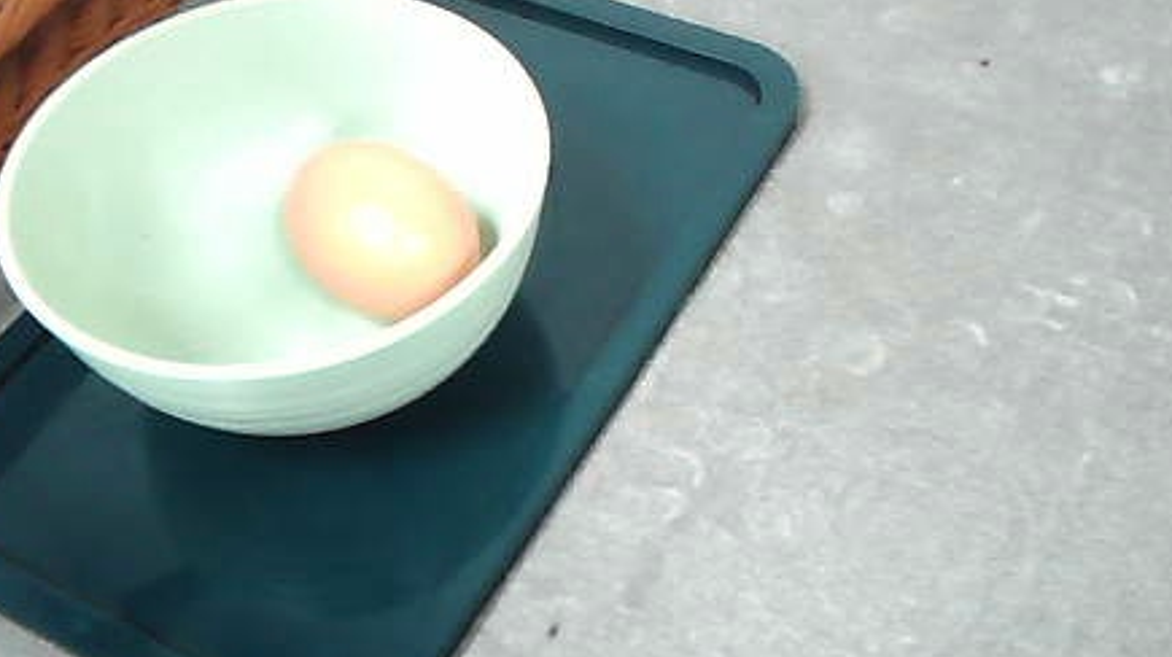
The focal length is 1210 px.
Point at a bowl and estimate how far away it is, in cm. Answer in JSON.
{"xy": [141, 246], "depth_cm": 33.0}
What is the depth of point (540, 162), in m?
0.29
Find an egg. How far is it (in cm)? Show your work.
Pixel: (375, 224)
Edges: (319, 284), (434, 170)
Size in pixels = √((434 − 319)² + (284 − 170)²) = 162 px
Physical size ≈ 4.2 cm
Distance from the camera = focal length × physical size ÷ size in pixels = 1210 × 4.2 ÷ 162 = 31.4 cm
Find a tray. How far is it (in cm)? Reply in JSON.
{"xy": [286, 588], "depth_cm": 30.1}
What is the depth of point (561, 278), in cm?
34.9
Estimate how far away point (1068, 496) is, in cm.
30.6
